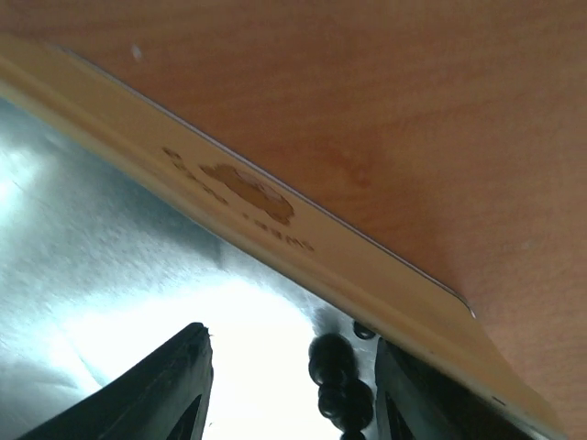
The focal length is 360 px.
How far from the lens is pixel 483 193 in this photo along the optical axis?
11.1cm

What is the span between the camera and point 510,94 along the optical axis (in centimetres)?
10.4

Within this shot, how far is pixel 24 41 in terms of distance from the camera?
0.109m

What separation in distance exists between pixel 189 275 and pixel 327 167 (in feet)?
0.195

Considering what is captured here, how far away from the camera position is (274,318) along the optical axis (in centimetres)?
12.4

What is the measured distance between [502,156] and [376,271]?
0.180ft

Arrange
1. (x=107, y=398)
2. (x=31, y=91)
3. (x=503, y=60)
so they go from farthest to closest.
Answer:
(x=503, y=60) → (x=31, y=91) → (x=107, y=398)

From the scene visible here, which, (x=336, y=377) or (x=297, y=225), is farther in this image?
(x=336, y=377)

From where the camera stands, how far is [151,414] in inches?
2.31

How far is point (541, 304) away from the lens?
0.117 metres

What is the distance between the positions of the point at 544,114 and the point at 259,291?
103mm

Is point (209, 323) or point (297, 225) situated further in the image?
point (209, 323)

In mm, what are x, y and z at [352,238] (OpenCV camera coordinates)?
(18, 6, 108)

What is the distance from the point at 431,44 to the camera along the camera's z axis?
10.2 cm

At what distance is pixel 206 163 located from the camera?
9.4 centimetres

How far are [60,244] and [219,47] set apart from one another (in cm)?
8.7

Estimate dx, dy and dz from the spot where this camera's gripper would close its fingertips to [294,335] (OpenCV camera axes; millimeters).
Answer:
(-1, 8, 29)

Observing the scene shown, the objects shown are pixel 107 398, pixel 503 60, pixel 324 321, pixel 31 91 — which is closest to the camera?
pixel 107 398

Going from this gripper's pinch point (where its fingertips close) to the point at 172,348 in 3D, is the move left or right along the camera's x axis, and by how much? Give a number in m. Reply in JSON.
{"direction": "left", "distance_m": 0.026}

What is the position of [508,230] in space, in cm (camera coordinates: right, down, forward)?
(6.8, 0.4, 11.2)

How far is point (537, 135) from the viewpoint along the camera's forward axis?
0.346ft

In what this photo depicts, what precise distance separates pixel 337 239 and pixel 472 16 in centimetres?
7.4

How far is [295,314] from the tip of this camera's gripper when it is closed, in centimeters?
2.7

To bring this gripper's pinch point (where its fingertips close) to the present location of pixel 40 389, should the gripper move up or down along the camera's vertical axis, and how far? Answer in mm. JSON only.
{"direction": "down", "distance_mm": 35}

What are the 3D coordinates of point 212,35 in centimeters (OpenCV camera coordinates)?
(-2.4, -5.5, 10.7)

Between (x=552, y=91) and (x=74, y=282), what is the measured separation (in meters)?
0.167

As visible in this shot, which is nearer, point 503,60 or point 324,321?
point 503,60
